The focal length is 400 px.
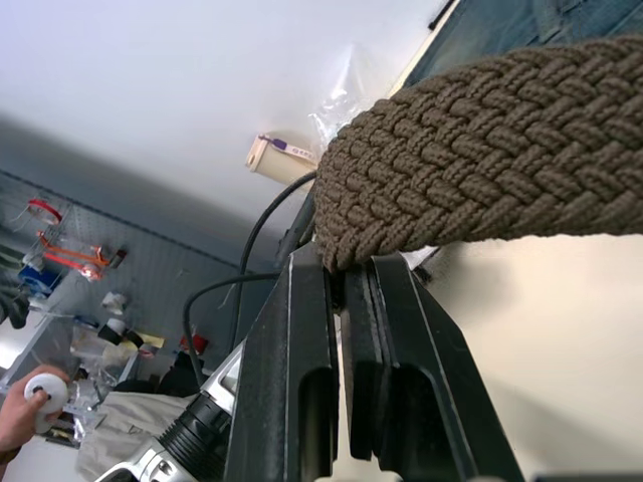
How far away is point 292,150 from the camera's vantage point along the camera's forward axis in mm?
857

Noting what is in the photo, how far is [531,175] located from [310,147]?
80.4 centimetres

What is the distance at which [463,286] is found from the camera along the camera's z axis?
0.928 feet

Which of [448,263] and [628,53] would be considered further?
[448,263]

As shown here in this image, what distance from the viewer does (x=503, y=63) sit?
0.067 m

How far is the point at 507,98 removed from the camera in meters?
0.065

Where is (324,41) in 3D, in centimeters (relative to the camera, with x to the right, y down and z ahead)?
(0.9, -33.6, 67.2)

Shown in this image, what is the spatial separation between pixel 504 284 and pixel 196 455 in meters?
0.217

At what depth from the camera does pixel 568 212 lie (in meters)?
0.061

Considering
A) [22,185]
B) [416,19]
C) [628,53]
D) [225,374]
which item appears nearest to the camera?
[628,53]

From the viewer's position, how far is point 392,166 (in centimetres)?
7.1

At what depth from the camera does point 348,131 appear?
0.080 meters

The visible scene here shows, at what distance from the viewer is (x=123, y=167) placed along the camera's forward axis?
1.008 metres

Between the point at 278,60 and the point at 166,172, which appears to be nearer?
the point at 278,60

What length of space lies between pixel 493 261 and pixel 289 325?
0.235m

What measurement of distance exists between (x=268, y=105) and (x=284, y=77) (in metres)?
0.074

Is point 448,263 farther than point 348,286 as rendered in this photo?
Yes

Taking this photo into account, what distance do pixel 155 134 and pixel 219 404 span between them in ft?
2.621

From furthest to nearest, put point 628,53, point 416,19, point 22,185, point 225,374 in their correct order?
point 22,185, point 416,19, point 225,374, point 628,53

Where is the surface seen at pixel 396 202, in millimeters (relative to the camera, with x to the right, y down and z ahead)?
(14, -6, 69)

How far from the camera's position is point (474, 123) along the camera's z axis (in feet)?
0.216

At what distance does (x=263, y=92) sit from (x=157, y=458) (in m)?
0.677

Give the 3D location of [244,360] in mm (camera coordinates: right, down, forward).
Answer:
(-12, 20, 63)
